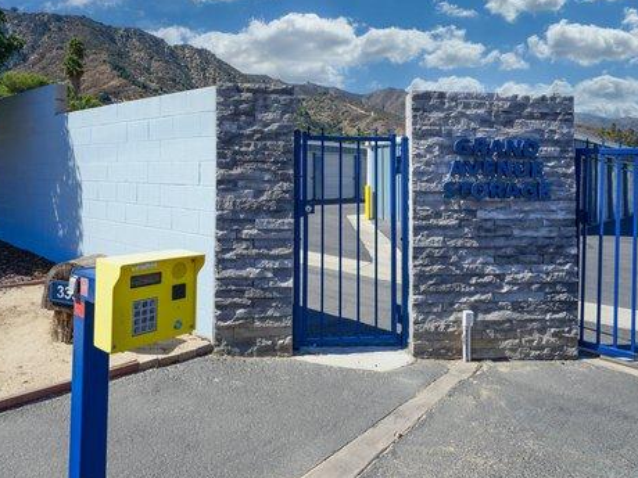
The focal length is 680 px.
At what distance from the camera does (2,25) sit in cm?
1285

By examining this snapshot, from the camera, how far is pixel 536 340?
21.4 ft

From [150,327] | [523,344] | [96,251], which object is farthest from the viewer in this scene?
[96,251]

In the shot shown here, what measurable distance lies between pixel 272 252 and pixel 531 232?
2.50 meters

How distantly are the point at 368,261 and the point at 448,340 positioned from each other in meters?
7.13

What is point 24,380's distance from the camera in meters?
5.77

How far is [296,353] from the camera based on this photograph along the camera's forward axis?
6616 millimetres

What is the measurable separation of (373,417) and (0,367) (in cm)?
346

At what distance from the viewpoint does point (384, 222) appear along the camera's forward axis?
78.3ft

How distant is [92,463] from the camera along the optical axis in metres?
2.77

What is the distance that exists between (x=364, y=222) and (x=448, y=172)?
16818mm

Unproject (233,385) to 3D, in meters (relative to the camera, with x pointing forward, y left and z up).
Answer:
(5.74, 0.72, -1.24)

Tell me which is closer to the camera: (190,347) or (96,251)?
(190,347)

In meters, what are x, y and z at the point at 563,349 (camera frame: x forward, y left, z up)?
(6.55, -2.38, -1.08)

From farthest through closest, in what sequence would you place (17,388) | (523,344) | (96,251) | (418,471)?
(96,251)
(523,344)
(17,388)
(418,471)

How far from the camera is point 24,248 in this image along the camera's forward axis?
1248 centimetres

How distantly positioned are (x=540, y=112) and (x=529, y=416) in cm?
299

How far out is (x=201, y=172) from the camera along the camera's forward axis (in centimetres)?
674

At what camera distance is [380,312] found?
872 cm

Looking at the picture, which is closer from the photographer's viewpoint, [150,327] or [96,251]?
[150,327]

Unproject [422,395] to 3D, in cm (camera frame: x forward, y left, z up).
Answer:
(551, -84, -128)

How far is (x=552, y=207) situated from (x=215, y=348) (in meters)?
3.51
